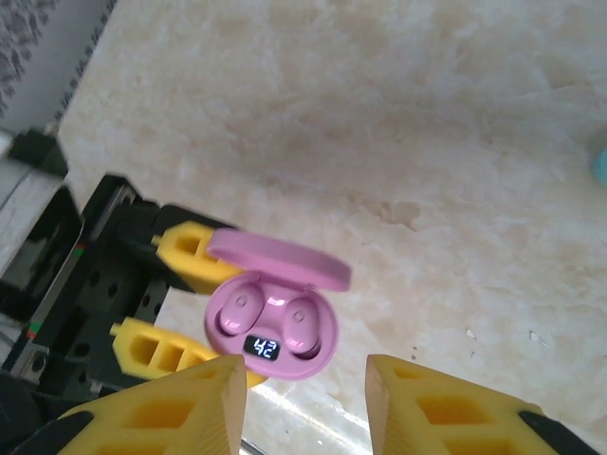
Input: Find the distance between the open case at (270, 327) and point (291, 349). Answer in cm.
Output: approx. 1.3 centimetres
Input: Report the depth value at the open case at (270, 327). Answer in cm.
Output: approx. 15.8 centimetres
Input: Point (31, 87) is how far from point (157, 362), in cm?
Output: approx. 61.5 centimetres
